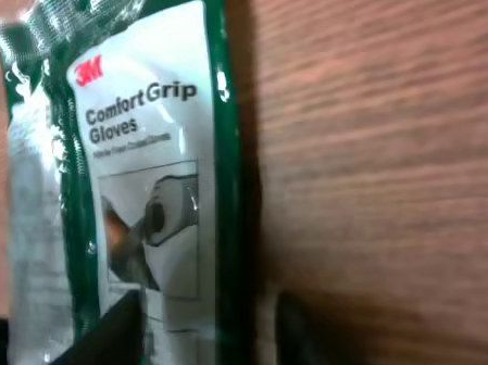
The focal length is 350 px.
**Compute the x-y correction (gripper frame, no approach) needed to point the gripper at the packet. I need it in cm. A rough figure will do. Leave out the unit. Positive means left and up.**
[3, 4]

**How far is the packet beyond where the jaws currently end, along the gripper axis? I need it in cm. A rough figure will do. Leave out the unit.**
3

